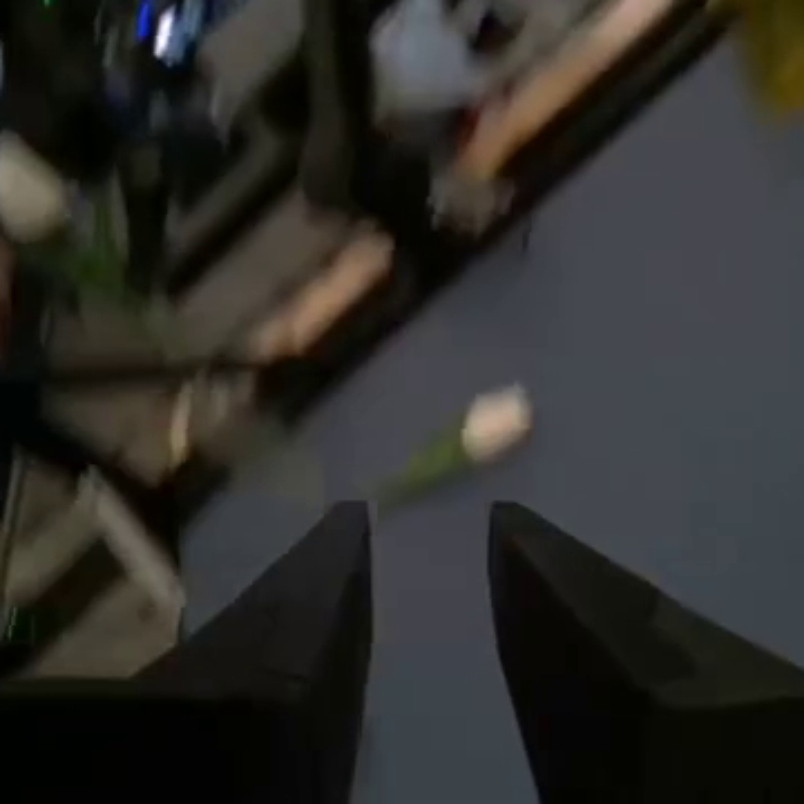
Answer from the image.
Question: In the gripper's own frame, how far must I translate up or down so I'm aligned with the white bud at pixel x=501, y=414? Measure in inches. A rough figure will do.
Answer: You'd move 5 in down.

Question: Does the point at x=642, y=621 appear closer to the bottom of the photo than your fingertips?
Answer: Yes.

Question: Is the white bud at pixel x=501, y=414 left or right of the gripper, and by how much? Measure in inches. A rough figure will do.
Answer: 3 in right, more or less.

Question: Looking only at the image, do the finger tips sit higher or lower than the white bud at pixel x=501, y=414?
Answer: In the image, the finger tips appear lower than the white bud at pixel x=501, y=414.

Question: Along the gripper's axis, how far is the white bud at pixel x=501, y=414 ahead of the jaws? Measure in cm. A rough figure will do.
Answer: Roughly 36 cm.

